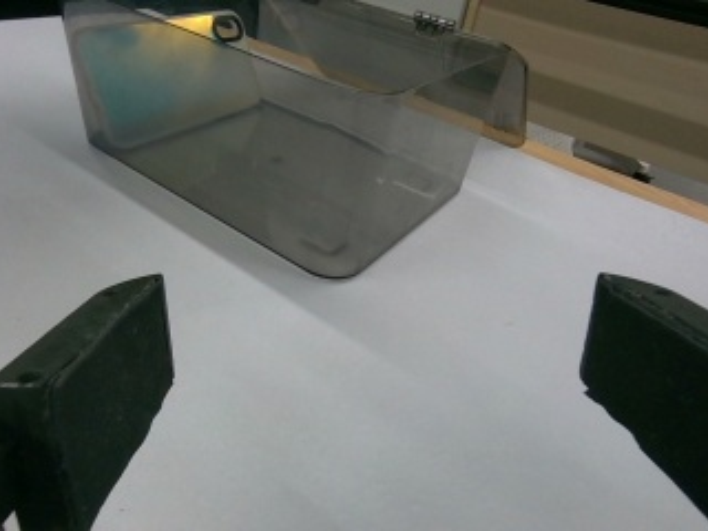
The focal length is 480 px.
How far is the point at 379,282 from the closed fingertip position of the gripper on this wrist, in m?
0.142

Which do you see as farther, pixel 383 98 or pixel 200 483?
pixel 383 98

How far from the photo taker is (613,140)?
130.8 cm

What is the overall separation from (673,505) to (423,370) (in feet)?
0.333

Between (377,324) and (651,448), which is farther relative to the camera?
(377,324)

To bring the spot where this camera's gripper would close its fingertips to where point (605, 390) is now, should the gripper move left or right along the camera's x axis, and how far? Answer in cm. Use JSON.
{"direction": "right", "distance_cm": 4.3}

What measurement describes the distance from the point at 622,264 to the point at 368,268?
16.6cm

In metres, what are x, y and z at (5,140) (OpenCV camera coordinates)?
(-0.232, -0.083, 0.308)

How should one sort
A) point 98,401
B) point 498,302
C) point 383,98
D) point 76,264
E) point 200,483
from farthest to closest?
1. point 498,302
2. point 76,264
3. point 383,98
4. point 200,483
5. point 98,401

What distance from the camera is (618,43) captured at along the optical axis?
3.927ft

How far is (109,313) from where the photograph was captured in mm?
74

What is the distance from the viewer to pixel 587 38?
1.230 metres

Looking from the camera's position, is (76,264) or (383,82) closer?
(76,264)

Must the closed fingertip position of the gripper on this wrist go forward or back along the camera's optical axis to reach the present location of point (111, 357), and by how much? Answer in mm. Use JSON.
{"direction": "back", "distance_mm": 43}

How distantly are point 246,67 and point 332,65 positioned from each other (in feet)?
0.625

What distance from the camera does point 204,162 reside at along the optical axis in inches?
10.07

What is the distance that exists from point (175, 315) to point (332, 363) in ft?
0.244

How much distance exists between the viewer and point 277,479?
16.3cm

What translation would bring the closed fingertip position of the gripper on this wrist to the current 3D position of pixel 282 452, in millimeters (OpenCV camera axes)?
(-30, 60, 58)

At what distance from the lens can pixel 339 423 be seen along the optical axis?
0.603 feet

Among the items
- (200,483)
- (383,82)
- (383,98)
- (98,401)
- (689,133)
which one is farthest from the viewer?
(689,133)

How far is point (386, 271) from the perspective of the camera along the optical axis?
0.863 feet

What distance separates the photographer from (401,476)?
17.1 cm

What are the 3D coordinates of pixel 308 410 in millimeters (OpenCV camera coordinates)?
(-18, 56, 186)

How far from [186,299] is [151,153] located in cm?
10.9

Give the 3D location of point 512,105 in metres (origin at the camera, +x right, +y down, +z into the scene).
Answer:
(0.122, -0.124, 0.375)

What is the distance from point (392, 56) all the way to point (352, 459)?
284mm
